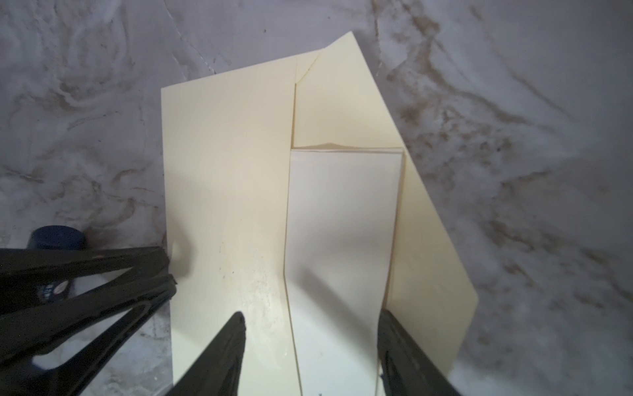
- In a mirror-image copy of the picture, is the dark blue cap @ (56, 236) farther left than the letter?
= no
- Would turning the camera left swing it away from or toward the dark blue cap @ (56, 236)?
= toward
